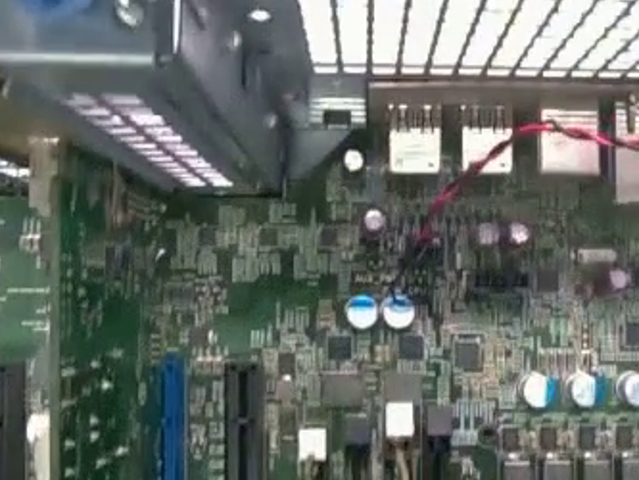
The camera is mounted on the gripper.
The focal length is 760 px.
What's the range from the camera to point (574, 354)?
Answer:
0.195 metres
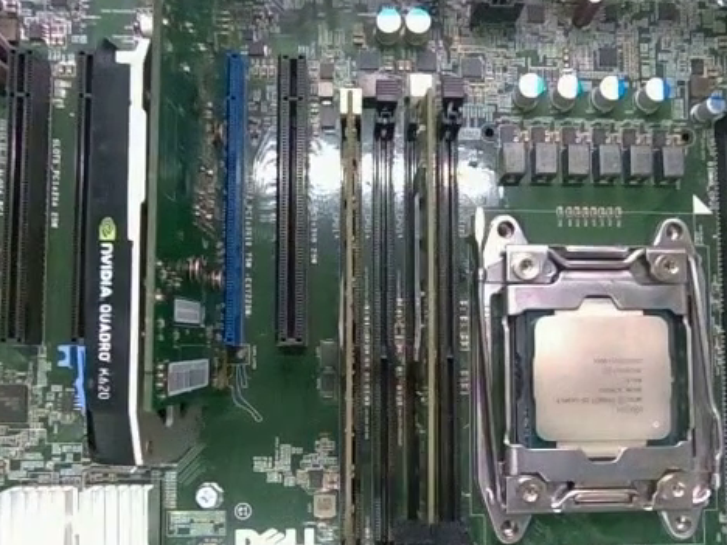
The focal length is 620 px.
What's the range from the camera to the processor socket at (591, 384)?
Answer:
0.185 metres
